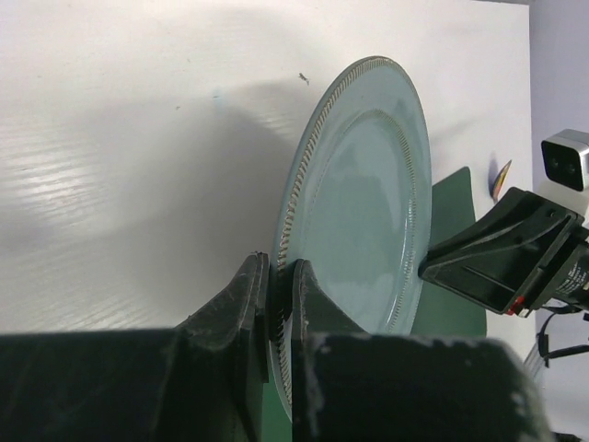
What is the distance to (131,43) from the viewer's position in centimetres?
20.7

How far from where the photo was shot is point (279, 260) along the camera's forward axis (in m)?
0.125

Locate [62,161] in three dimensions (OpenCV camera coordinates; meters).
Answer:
(-0.125, -0.033, 0.189)

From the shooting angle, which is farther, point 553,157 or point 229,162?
point 553,157

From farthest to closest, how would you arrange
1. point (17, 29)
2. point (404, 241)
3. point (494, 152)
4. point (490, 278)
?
1. point (494, 152)
2. point (490, 278)
3. point (404, 241)
4. point (17, 29)

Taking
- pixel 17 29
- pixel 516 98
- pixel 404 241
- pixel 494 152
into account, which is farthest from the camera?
pixel 516 98

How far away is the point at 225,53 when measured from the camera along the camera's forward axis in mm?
247

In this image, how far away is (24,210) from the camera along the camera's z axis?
180 millimetres

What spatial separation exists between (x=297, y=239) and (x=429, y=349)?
10.8cm

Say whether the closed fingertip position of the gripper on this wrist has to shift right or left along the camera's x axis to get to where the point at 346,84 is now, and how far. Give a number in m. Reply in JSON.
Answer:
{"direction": "right", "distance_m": 0.025}

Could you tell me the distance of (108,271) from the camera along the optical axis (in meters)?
0.209

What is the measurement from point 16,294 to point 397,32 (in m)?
0.391

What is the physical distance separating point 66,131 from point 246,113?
0.116 metres

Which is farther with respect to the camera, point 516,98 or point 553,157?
point 516,98

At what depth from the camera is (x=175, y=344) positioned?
0.109ft

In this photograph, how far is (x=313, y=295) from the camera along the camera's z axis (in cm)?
9.9

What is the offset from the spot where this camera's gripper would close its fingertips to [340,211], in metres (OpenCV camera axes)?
(0.027, -0.023, 0.045)

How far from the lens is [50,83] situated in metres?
0.183

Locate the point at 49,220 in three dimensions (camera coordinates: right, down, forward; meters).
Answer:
(-0.131, -0.002, 0.188)

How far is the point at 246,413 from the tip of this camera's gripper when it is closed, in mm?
86

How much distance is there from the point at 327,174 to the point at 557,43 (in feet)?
2.464

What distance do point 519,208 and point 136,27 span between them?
31.7 centimetres

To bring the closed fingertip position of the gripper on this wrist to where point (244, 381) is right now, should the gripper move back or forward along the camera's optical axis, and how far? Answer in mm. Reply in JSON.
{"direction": "back", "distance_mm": 97}

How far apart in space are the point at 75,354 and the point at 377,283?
234 mm

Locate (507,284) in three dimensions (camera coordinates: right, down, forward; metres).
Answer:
(0.177, 0.051, 0.302)

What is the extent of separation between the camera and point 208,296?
25.3cm

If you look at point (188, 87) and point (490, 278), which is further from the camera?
point (490, 278)
